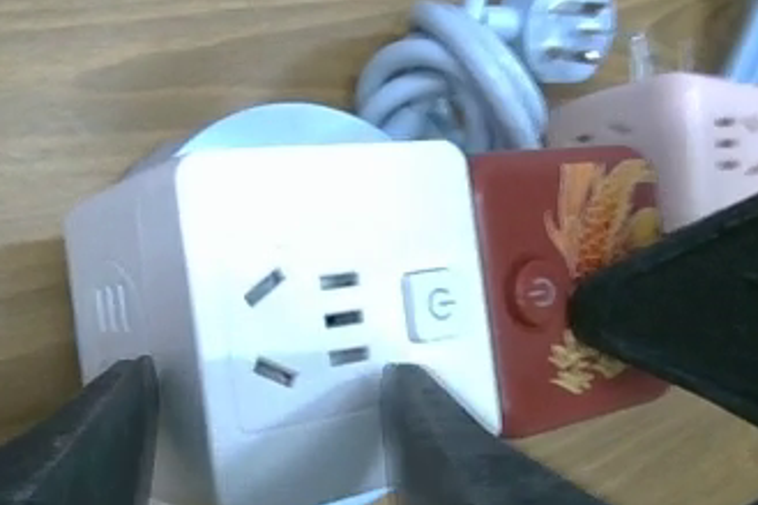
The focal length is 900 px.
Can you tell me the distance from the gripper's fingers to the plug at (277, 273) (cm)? 1.8
